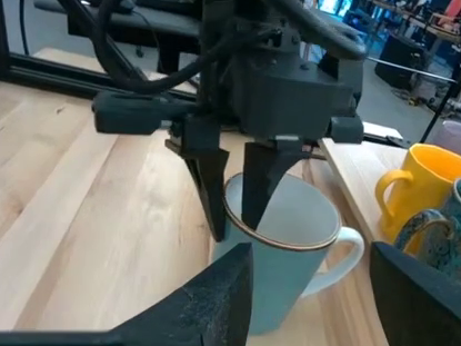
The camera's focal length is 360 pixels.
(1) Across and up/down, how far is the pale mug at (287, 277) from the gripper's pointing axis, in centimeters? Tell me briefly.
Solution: The gripper should go 0.7 cm left and 9.4 cm down.
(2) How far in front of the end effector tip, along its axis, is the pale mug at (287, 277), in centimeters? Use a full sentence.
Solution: The forward offset of the pale mug at (287, 277) from the gripper's fingertips along the gripper's axis is 13.0 cm.
